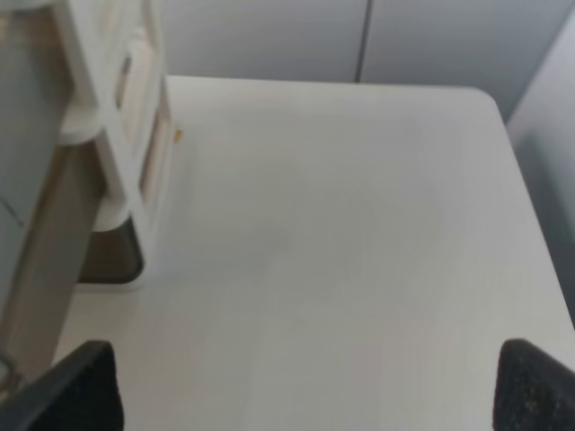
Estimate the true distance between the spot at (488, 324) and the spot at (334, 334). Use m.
Around 0.142 m, point to point.
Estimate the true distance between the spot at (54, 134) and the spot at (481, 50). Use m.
Around 0.583 m, point to point.
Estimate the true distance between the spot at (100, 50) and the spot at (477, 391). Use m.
Around 0.391 m, point to point.
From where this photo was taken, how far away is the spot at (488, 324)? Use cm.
Looks like 50.1 cm.
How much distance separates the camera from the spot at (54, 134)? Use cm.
Roughly 32.7 cm.
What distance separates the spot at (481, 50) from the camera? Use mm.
726 mm.
